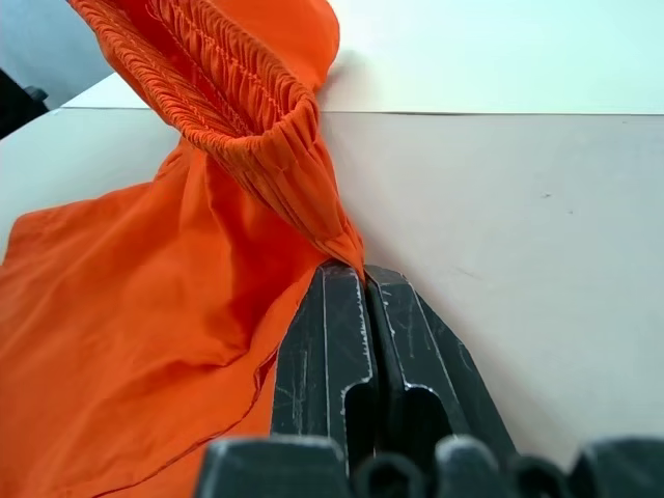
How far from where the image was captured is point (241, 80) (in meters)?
0.111

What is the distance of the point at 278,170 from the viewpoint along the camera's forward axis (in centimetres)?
7.6

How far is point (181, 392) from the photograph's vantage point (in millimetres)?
157

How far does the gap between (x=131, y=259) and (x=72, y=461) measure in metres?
0.108

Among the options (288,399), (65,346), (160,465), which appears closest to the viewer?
(288,399)

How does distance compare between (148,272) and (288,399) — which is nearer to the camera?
(288,399)

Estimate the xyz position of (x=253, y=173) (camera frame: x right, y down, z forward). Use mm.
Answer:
(-14, -14, 77)

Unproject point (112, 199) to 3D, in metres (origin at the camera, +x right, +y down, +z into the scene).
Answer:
(-0.144, -0.031, 0.273)

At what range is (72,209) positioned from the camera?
280 millimetres

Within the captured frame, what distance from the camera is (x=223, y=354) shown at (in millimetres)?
159

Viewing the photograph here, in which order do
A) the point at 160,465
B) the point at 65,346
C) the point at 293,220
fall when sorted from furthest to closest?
the point at 65,346 → the point at 160,465 → the point at 293,220

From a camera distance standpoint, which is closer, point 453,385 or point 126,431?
point 453,385

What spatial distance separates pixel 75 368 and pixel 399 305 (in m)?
0.188

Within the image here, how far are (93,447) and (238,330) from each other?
0.070m

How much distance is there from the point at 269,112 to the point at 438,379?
0.245 ft

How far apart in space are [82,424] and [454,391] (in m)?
0.163

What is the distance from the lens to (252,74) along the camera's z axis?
107 millimetres

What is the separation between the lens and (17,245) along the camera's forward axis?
27.0 centimetres

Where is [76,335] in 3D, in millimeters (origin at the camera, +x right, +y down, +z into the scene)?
(-128, 46, 207)

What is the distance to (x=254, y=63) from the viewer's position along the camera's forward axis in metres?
0.106

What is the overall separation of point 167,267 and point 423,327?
0.178 meters

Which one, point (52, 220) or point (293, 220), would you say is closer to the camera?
point (293, 220)

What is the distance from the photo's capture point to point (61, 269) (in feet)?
0.798
